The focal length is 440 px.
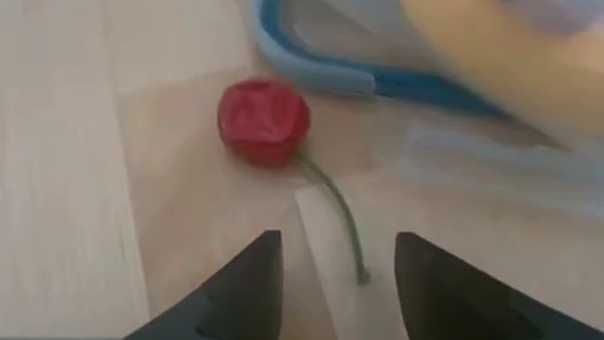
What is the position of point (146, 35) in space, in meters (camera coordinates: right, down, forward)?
(-0.054, -0.047, 0.153)

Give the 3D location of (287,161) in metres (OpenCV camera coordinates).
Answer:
(-0.004, -0.002, 0.133)

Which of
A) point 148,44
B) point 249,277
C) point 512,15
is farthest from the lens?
point 148,44

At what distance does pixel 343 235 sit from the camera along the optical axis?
128 millimetres

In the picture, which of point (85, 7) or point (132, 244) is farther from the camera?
point (85, 7)

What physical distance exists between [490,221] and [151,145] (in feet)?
0.350

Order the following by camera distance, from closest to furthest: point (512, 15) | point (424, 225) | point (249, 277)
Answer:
point (249, 277)
point (512, 15)
point (424, 225)

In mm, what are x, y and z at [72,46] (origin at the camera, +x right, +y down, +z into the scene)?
(-80, -43, 150)

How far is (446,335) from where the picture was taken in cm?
7.3

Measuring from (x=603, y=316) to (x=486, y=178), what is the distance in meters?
0.049

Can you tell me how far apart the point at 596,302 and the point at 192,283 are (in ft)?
0.372

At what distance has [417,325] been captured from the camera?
8.7cm

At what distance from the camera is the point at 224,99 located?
128 millimetres

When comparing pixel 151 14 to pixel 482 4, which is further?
pixel 151 14

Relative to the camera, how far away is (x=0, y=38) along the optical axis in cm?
15.1

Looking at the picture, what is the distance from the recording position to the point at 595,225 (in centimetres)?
13.1

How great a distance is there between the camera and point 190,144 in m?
0.137

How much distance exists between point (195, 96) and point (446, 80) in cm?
8.1

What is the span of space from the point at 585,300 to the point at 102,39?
0.173 m

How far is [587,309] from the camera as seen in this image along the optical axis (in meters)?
0.122

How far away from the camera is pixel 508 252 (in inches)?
5.00

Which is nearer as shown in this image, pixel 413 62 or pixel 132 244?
pixel 132 244

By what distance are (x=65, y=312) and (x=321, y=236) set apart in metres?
0.075
